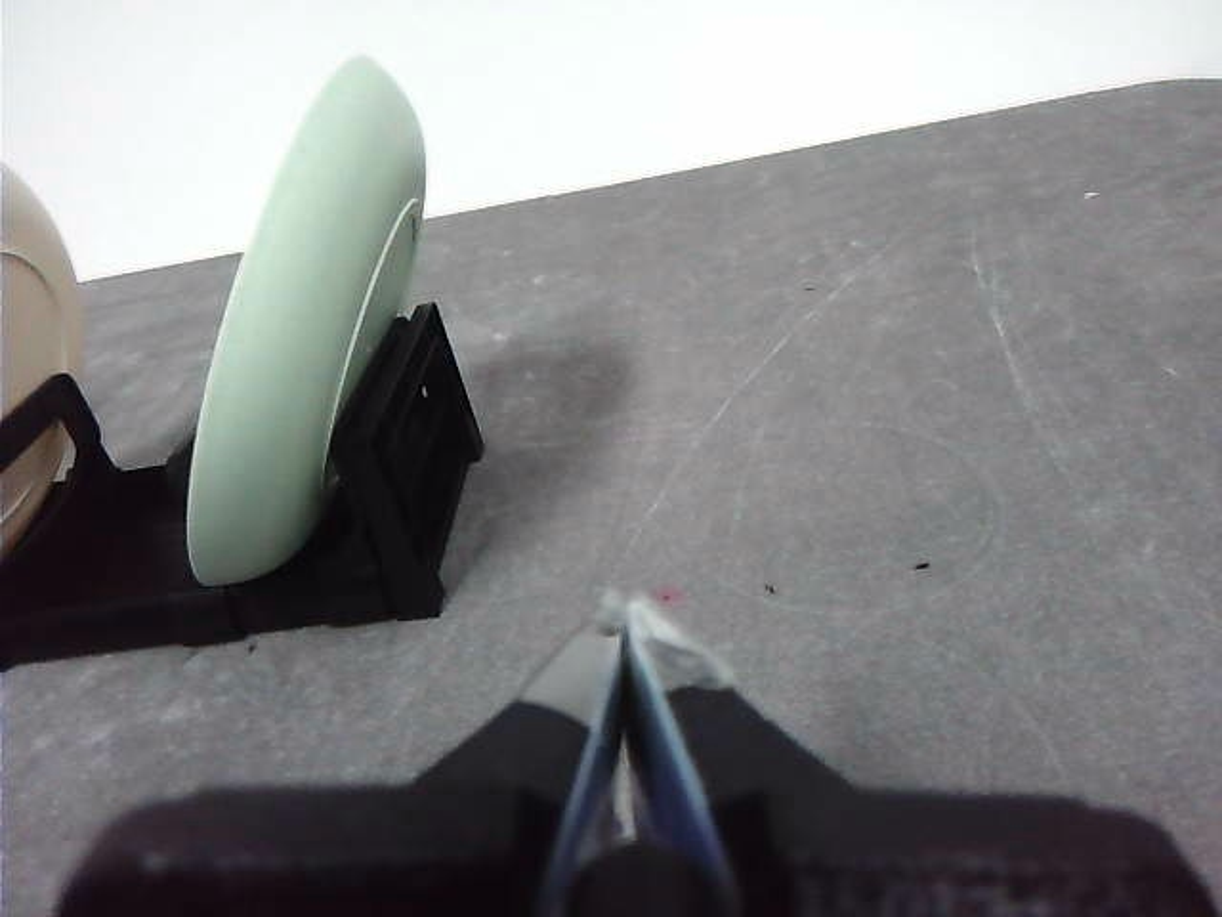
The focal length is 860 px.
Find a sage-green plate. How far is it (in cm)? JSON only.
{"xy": [325, 272], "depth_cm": 24.6}
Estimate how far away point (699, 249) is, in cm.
58.0
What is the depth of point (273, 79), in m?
0.705
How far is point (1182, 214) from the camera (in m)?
0.482
